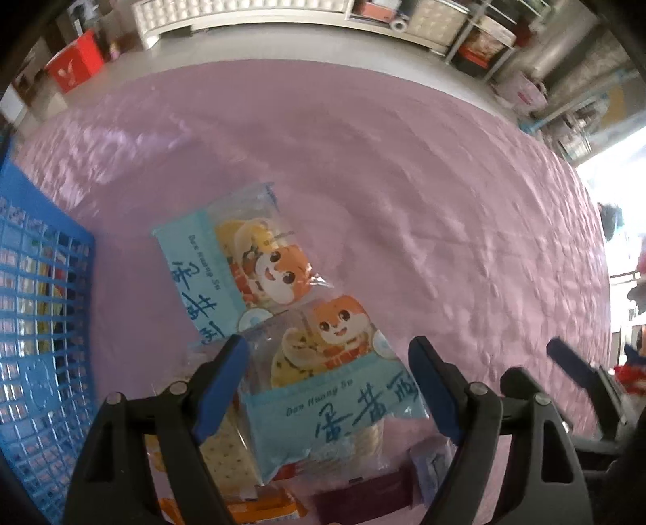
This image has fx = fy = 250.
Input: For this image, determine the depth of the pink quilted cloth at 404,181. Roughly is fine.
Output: ~18 centimetres.
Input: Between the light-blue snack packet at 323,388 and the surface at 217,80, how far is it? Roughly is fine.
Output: ~27 centimetres.
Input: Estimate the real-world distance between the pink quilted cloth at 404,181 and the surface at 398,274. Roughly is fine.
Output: ~8 centimetres.
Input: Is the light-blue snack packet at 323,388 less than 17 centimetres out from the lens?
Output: Yes.
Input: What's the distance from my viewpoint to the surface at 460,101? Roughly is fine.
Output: ~22 centimetres.
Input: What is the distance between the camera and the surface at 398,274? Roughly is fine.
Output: ~17 centimetres.
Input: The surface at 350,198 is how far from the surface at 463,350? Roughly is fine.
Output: ~14 centimetres.
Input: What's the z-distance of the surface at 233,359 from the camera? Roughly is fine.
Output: ~9 centimetres.
